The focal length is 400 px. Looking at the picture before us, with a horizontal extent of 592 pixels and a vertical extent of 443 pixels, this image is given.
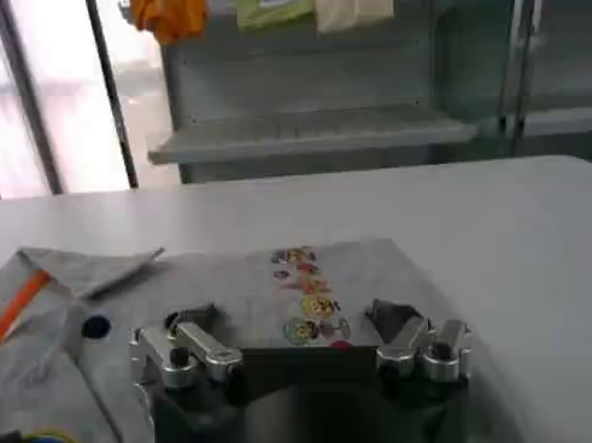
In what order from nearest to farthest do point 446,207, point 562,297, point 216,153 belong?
point 562,297, point 446,207, point 216,153

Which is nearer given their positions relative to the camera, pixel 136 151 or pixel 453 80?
pixel 453 80

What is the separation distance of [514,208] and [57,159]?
190.4cm

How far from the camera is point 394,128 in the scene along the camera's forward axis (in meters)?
1.14

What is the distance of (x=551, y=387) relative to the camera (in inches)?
8.05

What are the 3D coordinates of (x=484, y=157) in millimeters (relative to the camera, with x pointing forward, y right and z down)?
(1090, 508, -174)

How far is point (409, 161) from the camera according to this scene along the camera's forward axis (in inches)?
57.77

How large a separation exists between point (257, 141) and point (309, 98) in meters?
0.39

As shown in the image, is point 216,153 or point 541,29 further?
point 541,29

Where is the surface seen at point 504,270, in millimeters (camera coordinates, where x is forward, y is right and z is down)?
(311, 161, 38)

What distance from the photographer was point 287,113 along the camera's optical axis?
144.2cm

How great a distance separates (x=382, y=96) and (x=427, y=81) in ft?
0.52

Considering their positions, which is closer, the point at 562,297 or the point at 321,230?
the point at 562,297

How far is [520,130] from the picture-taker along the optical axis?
0.98 metres

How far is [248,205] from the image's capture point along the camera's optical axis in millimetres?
488

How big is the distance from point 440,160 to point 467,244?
115.2cm

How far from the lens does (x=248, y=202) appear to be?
19.59 inches

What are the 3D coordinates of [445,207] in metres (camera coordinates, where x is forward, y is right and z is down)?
(0.436, 0.162, -0.015)

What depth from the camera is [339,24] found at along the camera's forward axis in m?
0.98

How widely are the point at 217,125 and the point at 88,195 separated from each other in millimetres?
842

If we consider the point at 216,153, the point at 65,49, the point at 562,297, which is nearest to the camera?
the point at 562,297

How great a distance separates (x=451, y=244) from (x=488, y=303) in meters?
0.09

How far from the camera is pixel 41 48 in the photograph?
160.0 centimetres
